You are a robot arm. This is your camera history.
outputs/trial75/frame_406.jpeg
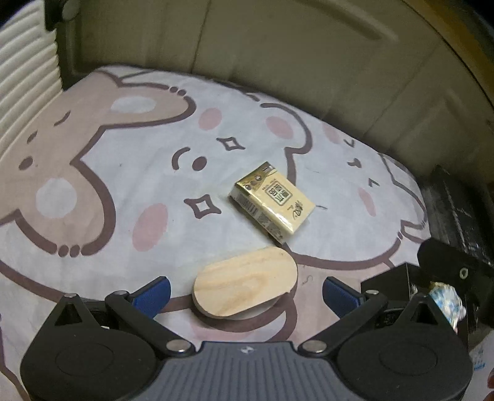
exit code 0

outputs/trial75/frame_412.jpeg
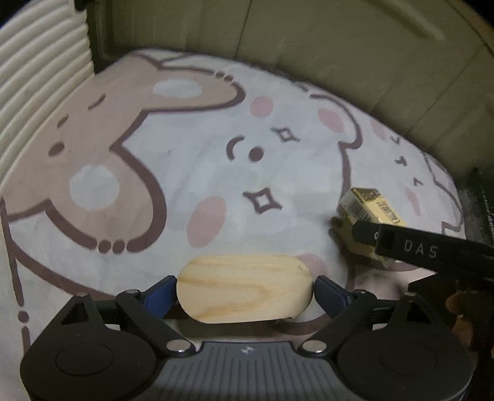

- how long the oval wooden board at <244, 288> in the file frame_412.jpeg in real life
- It's about 8.2 cm long.
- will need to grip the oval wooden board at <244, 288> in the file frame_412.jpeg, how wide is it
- That'd be about 4.1 cm.
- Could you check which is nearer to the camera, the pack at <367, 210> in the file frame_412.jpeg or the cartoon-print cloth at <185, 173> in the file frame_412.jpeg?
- The pack is nearer the lens.
